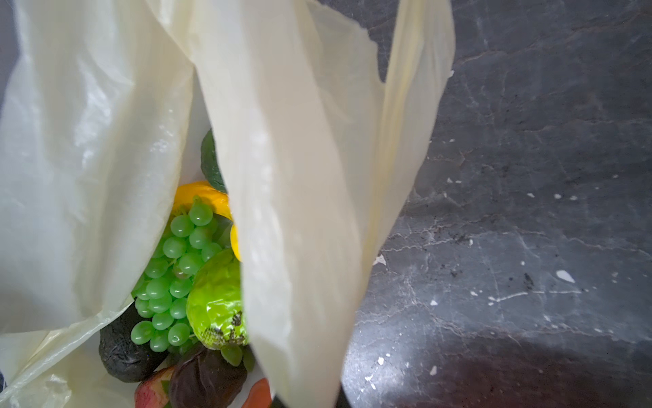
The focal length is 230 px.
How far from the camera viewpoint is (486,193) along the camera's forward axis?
160 millimetres

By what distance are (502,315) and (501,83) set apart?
149 millimetres

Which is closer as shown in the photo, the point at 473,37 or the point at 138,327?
the point at 473,37

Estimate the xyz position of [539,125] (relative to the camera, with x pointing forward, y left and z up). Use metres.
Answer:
(0.151, -0.151, 0.049)

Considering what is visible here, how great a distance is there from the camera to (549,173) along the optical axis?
148 mm

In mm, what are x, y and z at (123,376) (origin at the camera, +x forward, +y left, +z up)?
(220, 182, -156)

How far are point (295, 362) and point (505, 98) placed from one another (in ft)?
0.66

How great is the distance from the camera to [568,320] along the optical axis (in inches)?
5.60

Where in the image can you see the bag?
(300, 177)

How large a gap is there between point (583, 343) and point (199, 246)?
0.28 m

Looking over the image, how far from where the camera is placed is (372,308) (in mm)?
184

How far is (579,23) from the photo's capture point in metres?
0.15

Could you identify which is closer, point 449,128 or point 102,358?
point 449,128

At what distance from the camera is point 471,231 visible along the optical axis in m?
0.16

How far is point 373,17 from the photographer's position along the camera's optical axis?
192 mm

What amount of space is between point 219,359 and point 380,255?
153mm

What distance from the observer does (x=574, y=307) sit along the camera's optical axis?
14.1cm

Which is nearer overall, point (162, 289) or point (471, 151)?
point (471, 151)
